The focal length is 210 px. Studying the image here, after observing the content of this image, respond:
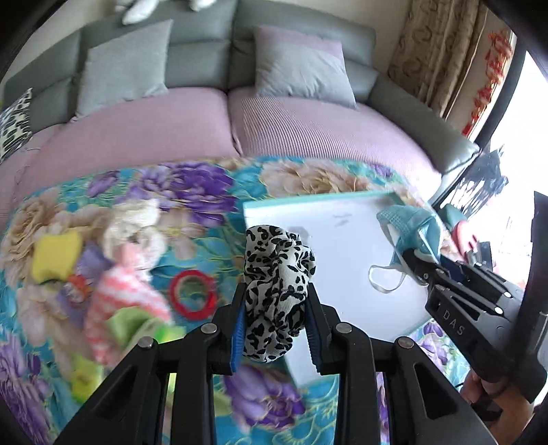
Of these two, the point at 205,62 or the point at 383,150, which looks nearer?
the point at 383,150

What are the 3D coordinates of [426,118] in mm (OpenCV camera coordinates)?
(698, -534, 652)

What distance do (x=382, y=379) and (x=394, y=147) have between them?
0.661 meters

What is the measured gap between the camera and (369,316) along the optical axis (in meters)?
0.239

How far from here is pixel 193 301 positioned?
21.9cm

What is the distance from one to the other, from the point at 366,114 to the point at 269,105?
0.416 m

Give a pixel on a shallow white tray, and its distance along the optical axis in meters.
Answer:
(328, 202), 0.322 meters

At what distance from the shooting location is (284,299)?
9.3 cm

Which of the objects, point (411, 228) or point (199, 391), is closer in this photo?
point (199, 391)

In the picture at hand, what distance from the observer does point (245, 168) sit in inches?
14.05

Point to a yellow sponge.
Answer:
[56, 253]

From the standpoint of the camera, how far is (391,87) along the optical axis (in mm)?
769

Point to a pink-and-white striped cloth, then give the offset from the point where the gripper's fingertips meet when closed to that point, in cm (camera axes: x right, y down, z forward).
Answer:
(127, 294), offset (-12.7, 1.7, 1.6)

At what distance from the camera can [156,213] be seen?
0.821 feet

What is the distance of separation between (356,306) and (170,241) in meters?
0.256

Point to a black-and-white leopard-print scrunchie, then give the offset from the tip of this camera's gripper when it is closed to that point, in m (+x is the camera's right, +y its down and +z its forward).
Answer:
(277,291), offset (0.003, -0.009, -0.035)

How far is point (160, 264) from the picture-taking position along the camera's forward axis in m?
0.235

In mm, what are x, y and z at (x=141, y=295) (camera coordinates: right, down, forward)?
(-120, 54, 159)

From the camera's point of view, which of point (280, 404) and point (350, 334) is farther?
point (280, 404)

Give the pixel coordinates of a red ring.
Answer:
(194, 294)

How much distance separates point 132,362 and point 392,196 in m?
0.430

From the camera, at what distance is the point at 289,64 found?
0.556 m
